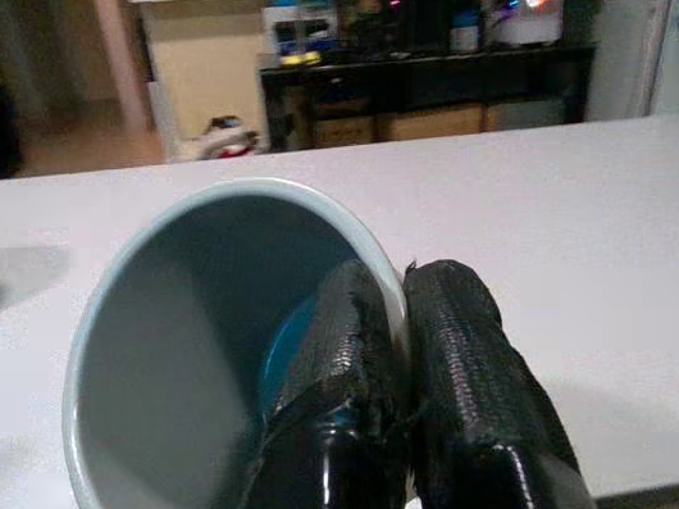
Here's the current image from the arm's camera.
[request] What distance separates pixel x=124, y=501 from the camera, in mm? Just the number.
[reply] 97
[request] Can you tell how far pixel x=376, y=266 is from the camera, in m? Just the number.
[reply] 0.087
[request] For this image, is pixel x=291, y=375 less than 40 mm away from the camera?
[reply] no
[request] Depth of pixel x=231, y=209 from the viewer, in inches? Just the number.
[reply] 4.3
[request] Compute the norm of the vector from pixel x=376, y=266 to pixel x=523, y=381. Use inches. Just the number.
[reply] 1.3
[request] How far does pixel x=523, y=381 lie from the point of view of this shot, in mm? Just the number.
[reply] 63
